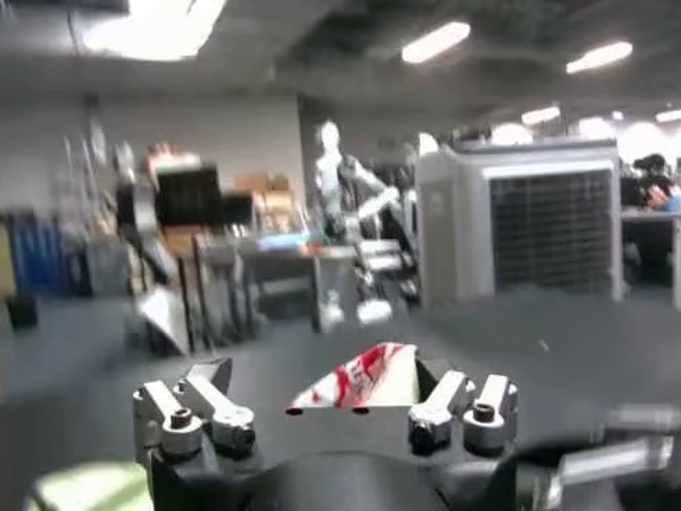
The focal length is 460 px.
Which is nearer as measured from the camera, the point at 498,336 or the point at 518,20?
the point at 498,336

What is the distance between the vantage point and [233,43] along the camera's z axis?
632.6 cm

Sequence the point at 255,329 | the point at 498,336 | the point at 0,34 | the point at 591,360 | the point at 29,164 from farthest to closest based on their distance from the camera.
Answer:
the point at 29,164 → the point at 0,34 → the point at 255,329 → the point at 498,336 → the point at 591,360

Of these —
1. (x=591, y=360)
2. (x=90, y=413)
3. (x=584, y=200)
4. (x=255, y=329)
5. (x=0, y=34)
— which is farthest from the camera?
(x=0, y=34)

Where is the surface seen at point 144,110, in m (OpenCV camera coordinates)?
(-3.213, -2.375, 7.204)

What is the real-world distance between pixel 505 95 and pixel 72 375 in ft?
23.790

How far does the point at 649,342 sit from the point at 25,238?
8015 millimetres

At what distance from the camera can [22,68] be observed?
238.74 inches

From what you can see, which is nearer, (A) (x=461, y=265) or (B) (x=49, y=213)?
(A) (x=461, y=265)

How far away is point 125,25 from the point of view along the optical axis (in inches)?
215.64

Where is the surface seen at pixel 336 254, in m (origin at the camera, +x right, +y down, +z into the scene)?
(-0.021, -0.002, 1.778)

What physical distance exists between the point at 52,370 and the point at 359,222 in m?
2.398

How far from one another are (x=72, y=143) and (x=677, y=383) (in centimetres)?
821.6

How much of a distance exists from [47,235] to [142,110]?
2.524m

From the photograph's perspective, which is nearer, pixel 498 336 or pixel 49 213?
pixel 498 336

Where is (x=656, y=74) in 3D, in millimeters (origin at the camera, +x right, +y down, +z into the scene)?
(4830, -2774, 7407)

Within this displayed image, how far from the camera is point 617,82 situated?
24.440ft

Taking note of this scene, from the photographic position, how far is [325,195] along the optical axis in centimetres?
305.0

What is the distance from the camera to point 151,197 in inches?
117.29

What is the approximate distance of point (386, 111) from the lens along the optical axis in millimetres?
7561

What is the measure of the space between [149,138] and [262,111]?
1.983 meters

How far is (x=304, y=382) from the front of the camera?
0.541 meters

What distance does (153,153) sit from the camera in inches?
282.87
